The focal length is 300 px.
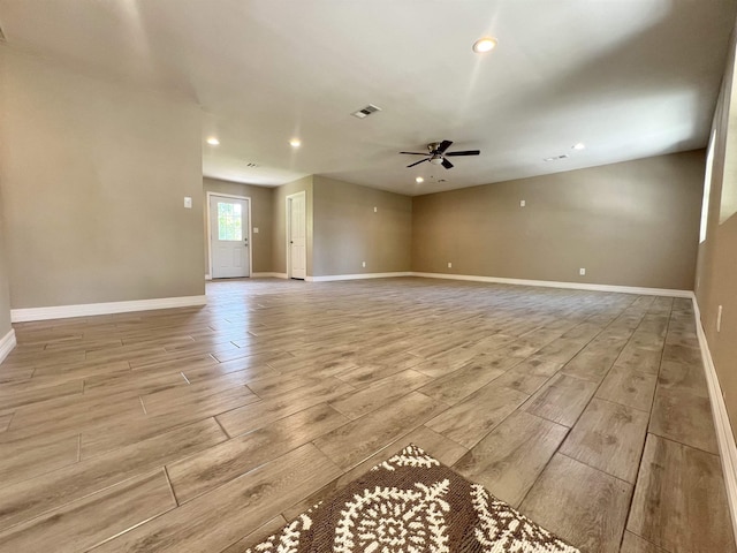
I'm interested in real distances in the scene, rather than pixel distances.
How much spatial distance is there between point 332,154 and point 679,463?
5459 mm

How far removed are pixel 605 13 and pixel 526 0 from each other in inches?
24.8

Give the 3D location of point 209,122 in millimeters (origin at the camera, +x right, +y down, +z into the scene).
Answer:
(-2135, -2057, 4043)

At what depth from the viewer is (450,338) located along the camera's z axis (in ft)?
8.26

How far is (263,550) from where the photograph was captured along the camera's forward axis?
702mm

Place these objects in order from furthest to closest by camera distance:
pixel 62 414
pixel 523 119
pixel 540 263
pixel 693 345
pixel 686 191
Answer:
pixel 540 263 > pixel 686 191 > pixel 523 119 > pixel 693 345 > pixel 62 414

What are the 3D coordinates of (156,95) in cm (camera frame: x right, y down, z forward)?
(-234, -200, 333)

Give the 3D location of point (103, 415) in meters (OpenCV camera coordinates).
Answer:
(-1.14, 0.60, 1.30)

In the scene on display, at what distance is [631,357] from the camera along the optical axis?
2.07 m

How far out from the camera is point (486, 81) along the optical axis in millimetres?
3014

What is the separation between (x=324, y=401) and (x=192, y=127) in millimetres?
3735

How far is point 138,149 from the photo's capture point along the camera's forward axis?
3.31 m

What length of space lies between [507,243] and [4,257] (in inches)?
306

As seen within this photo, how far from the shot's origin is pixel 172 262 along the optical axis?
3.61m

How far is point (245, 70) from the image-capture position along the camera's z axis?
2.89 meters

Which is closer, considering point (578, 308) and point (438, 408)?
point (438, 408)

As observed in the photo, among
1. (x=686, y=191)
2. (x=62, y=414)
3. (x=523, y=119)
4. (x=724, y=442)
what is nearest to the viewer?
(x=724, y=442)

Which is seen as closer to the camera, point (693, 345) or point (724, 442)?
point (724, 442)

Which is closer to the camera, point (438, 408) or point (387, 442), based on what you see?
point (387, 442)

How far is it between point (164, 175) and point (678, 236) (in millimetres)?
7759

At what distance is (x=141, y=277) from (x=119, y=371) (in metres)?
2.07

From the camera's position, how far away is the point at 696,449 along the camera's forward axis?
111cm

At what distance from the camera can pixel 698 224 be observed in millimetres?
4883
